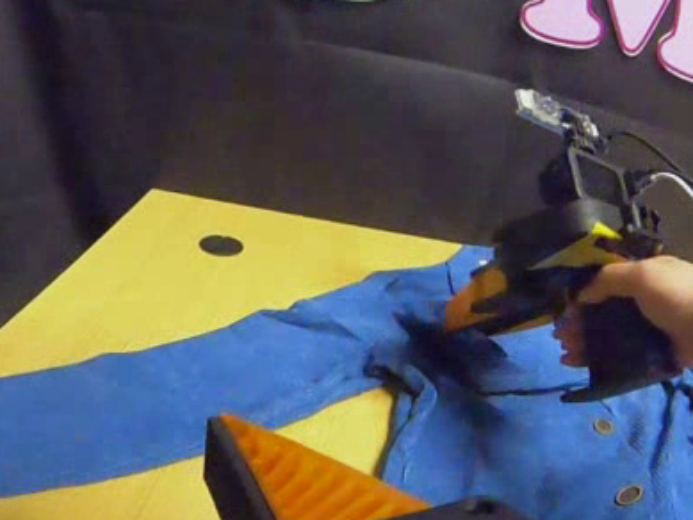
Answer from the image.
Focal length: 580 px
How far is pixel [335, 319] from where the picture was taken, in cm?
57.0 centimeters.
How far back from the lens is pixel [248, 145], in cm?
76.5 centimeters.
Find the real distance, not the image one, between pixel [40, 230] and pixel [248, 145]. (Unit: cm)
39.5 centimeters.
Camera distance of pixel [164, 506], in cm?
33.7 centimeters.
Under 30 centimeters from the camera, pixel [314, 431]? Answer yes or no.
No.
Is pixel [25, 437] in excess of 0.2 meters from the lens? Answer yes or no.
Yes.
